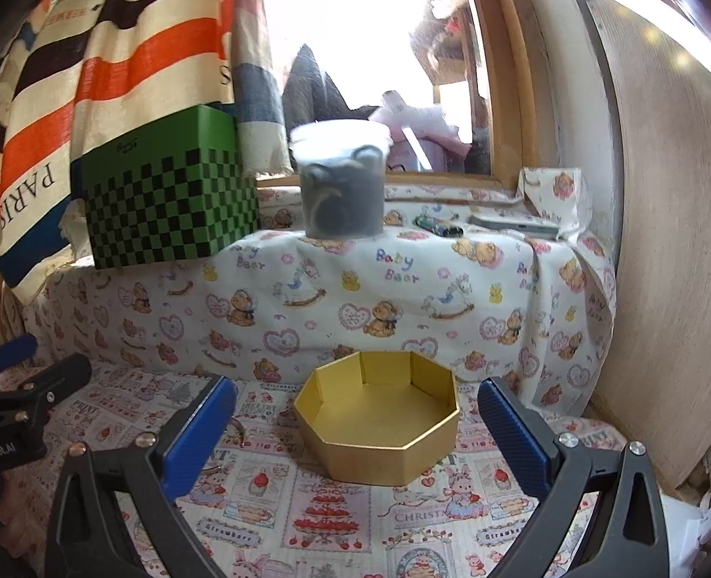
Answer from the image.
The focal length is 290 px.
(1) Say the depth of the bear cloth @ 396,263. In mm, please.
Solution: 233
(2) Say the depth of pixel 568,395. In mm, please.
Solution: 272
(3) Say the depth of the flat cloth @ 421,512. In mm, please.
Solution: 136
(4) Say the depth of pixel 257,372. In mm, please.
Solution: 282
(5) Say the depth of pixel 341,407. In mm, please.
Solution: 245
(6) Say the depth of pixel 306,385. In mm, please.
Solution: 223
